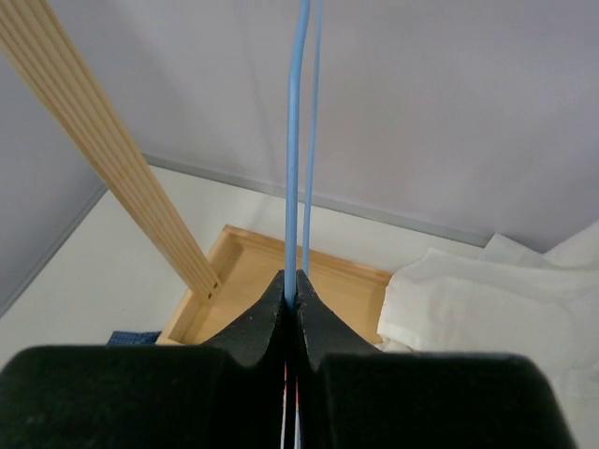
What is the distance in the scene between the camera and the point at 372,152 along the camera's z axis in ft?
2.01

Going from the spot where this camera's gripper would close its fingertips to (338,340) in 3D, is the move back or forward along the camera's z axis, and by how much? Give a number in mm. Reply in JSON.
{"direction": "back", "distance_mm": 67}

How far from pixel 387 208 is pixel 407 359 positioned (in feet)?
2.32

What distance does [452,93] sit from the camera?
0.48m

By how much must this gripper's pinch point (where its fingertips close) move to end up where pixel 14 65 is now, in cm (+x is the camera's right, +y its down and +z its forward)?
(-19.9, -13.6, 10.9)

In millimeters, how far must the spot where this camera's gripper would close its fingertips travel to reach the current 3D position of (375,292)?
500

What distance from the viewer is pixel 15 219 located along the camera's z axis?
718mm

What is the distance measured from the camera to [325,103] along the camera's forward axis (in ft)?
1.86

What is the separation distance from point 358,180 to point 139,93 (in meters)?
0.46

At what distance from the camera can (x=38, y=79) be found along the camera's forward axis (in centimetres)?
27.0

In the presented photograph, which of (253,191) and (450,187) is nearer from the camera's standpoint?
(450,187)

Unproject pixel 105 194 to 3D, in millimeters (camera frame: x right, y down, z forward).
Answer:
(-440, -76, 826)

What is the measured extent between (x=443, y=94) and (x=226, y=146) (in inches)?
16.90

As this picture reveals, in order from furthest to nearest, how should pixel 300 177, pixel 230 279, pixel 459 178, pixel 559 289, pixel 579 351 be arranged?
pixel 300 177
pixel 230 279
pixel 459 178
pixel 559 289
pixel 579 351

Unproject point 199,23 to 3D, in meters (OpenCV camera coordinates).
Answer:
(-0.146, -0.298, 0.532)

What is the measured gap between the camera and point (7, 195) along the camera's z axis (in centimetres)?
69.3

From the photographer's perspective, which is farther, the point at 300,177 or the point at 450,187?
the point at 300,177

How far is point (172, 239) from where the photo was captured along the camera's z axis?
1.573 ft

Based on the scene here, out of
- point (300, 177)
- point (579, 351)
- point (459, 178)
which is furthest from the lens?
point (300, 177)

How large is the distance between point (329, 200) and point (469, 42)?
1.302ft

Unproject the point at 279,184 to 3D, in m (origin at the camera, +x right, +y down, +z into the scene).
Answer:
(-0.043, -0.092, 0.789)

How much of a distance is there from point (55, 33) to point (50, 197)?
2.034 feet

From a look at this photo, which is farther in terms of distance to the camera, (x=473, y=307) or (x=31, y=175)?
(x=31, y=175)

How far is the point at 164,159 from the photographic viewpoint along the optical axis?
87.3 centimetres

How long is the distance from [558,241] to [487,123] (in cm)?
28.4

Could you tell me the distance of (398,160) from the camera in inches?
23.88

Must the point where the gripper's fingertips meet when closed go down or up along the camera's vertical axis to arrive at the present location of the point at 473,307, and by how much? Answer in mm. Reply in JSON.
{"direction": "down", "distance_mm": 98}
